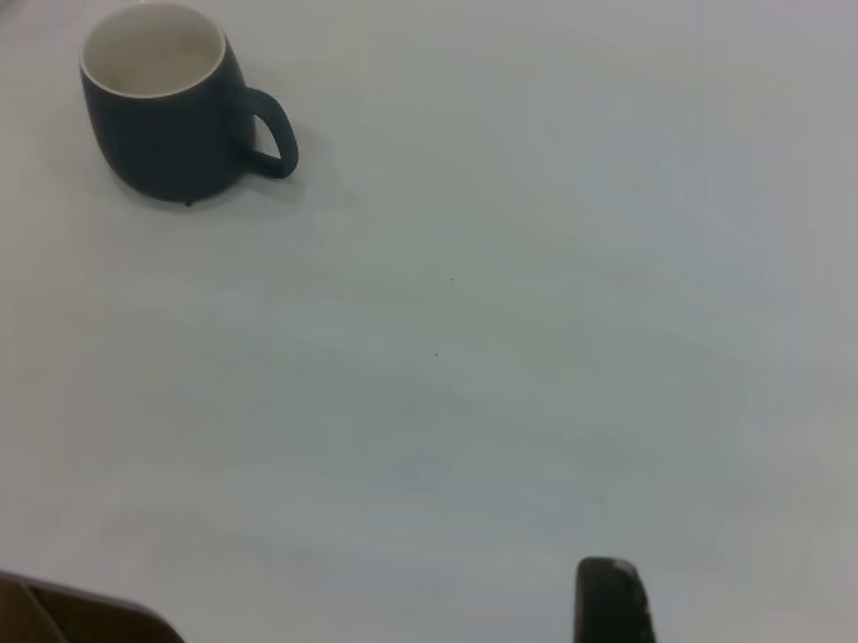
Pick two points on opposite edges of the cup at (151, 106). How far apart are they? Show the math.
Real size ≈ 8.8 cm
Endpoints: (92, 122), (242, 83)
Size in pixels = √((242 - 92)² + (122 - 83)²) = 155 px
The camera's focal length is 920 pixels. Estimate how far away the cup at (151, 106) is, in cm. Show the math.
Distance = focal length · real size / size in pixels = 920 · 8.8 / 155 = 52.2 cm
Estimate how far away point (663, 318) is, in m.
0.547
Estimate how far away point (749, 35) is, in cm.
66.7
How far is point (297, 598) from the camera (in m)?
0.461
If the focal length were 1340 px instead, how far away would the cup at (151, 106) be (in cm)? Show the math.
Distance = focal length · real size / size in pixels = 1340 · 8.8 / 155 = 76.1 cm
